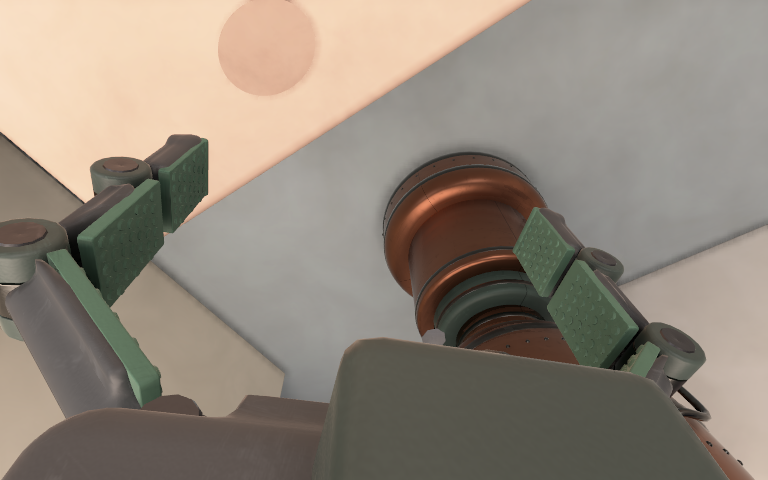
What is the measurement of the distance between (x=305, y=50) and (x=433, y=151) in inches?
34.38

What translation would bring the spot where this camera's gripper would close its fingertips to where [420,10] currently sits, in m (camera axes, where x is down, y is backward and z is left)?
(-0.197, -0.198, -0.038)

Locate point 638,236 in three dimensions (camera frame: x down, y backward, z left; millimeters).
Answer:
(-13, -1420, -915)

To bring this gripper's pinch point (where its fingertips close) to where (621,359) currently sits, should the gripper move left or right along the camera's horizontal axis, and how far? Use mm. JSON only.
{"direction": "right", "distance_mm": 77}

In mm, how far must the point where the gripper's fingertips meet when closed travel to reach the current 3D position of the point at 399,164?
1093

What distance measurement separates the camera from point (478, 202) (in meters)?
1.075

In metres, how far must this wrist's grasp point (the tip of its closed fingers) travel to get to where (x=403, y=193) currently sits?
1.015

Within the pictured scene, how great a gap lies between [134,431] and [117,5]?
44.9 centimetres

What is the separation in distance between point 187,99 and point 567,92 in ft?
3.505

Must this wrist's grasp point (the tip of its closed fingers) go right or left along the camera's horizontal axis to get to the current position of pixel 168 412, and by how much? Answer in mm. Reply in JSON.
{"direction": "left", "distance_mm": 25}

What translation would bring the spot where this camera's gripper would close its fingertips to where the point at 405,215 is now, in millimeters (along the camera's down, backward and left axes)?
(-52, -957, -65)

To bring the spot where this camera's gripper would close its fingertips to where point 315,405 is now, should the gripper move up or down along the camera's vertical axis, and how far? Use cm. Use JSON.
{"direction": "down", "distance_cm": 4.1}

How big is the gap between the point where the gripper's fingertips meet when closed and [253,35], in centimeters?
29.5

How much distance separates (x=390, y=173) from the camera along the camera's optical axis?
125.7 cm

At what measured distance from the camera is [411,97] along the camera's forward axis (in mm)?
1130

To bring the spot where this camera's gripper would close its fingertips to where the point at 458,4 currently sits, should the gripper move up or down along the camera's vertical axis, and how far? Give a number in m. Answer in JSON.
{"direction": "up", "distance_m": 0.202}

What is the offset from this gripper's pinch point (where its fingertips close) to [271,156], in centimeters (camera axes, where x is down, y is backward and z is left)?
(-7.6, -27.2, 12.2)

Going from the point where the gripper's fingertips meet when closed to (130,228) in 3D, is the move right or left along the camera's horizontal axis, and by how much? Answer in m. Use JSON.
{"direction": "left", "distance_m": 0.065}

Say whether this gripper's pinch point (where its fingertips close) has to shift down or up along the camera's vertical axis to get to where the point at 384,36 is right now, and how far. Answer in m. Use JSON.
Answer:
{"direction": "up", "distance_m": 0.178}

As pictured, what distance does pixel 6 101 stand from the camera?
403mm
